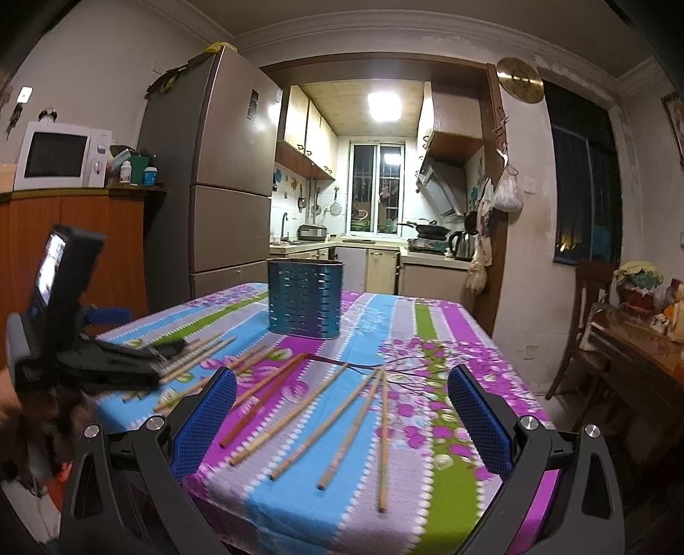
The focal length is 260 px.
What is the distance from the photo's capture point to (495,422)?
0.227ft

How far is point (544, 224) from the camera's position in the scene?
1145 millimetres

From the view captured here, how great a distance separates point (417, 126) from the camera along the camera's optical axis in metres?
2.679

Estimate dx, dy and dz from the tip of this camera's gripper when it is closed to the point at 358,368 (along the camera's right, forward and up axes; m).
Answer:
(0.025, 0.249, -0.079)

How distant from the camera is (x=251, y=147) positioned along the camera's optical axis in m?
1.078

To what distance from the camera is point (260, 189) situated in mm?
1234

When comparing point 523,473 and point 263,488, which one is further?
point 263,488

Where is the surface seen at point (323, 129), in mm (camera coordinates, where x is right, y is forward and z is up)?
(-196, 2633, 1856)

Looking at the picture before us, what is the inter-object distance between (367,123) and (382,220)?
1367 mm

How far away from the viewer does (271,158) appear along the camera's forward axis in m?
1.266

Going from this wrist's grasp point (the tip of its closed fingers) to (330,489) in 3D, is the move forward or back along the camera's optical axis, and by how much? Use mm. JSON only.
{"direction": "forward", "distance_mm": 38}

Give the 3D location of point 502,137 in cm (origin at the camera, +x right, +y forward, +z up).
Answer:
(92.1, 109.4, 86.8)

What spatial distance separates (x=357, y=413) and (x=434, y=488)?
0.418 ft

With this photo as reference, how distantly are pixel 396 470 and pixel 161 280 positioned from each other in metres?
1.172

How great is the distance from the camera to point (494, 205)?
1.174 m

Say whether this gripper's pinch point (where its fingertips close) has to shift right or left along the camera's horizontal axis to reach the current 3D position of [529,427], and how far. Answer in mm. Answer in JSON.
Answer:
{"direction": "right", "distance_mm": 58}

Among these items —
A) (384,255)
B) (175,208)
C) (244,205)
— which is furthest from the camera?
(384,255)

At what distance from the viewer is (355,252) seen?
3.147 metres

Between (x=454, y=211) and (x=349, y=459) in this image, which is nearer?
(x=349, y=459)

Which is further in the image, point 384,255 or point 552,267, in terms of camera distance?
point 384,255

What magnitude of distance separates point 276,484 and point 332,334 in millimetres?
333

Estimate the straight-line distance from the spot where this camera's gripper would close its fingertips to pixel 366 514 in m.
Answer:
0.131

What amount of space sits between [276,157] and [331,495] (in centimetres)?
268.6

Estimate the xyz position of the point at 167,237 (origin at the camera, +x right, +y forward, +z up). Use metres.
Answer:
(-0.729, 0.925, 0.225)

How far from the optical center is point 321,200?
11.541ft

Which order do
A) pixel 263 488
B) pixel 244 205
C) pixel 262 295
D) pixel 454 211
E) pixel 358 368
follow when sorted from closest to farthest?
1. pixel 263 488
2. pixel 358 368
3. pixel 262 295
4. pixel 244 205
5. pixel 454 211

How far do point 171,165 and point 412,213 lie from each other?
9.983 ft
